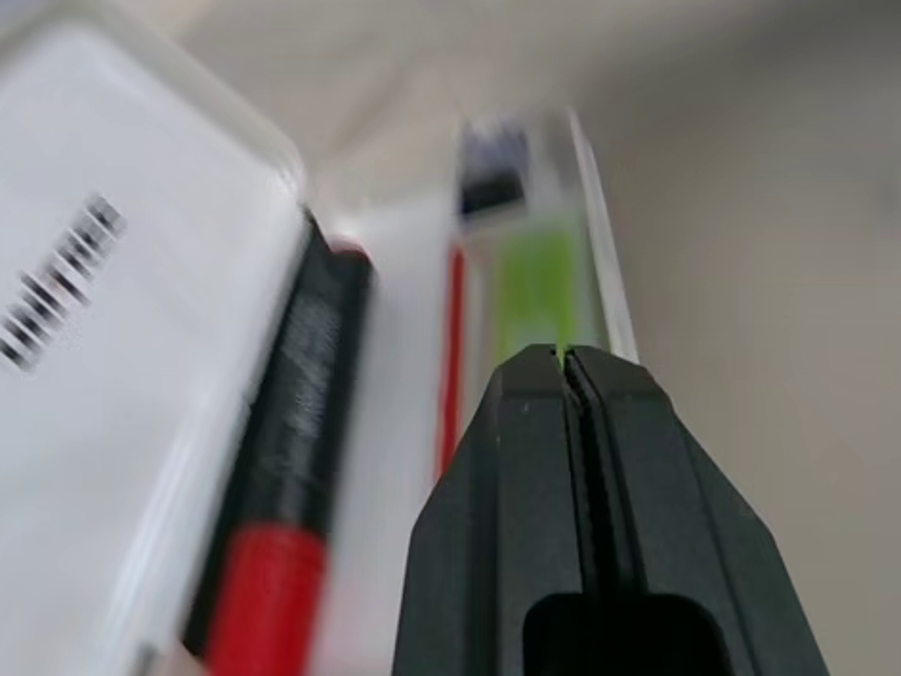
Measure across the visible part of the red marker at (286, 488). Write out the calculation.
True size ≈ 1.7 cm
Edge pixels: (247, 481), (331, 497)
Apparent size = √((331 - 247)² + (497 - 481)²) = 86 px
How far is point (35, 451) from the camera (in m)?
0.14
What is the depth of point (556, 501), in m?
0.07
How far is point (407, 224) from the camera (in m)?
0.24
